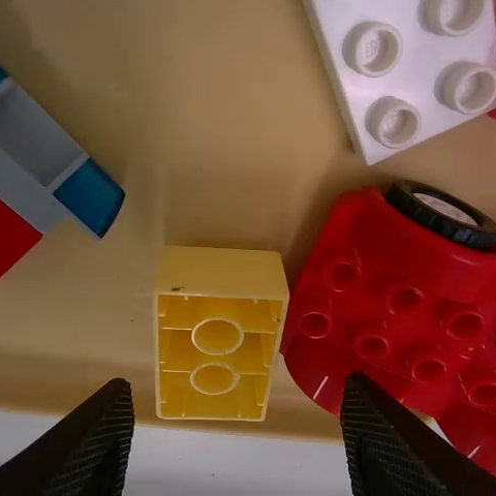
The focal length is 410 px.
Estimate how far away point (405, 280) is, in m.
0.10
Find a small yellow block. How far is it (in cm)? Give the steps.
Pixel: (220, 299)
Opposite edges: (155, 331), (280, 337)
Size in pixels = √((280 − 155)² + (337 − 331)²) = 125 px
Actual size ≈ 3.3 cm
Depth = focal length × actual size ÷ size in pixels = 410 × 3.3 ÷ 125 = 10.8 cm
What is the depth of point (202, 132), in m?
0.10
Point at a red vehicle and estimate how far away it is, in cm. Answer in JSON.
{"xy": [412, 297], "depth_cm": 10.0}
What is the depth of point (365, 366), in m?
0.11
